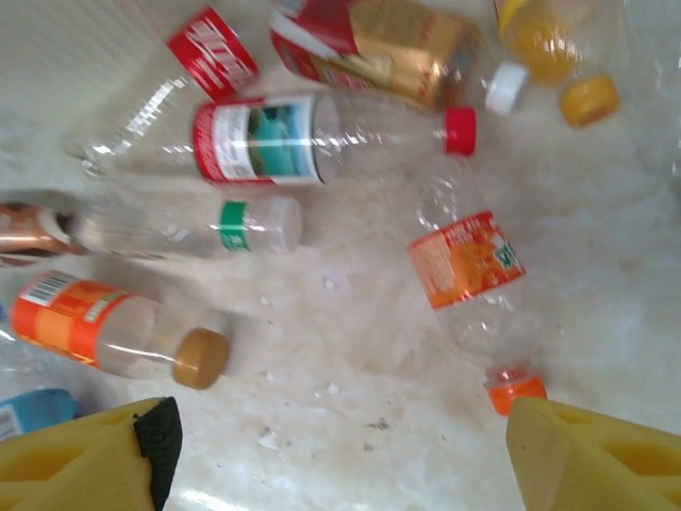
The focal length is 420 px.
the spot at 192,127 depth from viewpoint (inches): 12
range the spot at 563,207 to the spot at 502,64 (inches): 4
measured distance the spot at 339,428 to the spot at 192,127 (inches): 9
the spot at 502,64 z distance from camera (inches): 10
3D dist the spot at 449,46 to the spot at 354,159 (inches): 4
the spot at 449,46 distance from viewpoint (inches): 10
